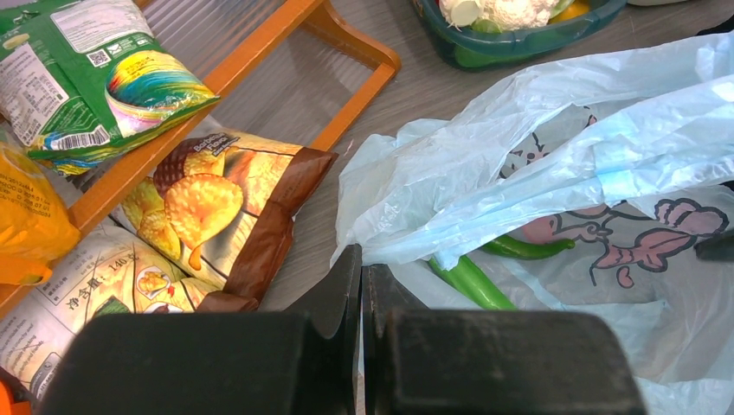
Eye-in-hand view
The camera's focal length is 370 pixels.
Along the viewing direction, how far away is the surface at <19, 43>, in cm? Approximately 26.5 centimetres
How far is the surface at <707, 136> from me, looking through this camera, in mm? Approximately 97 millimetres
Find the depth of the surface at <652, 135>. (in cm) Approximately 9.9 centimetres
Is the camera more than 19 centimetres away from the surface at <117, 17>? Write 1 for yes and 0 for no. 1
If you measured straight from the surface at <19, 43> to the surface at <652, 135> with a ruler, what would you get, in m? Approximately 0.378 metres
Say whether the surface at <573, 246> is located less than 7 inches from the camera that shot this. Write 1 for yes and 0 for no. 0
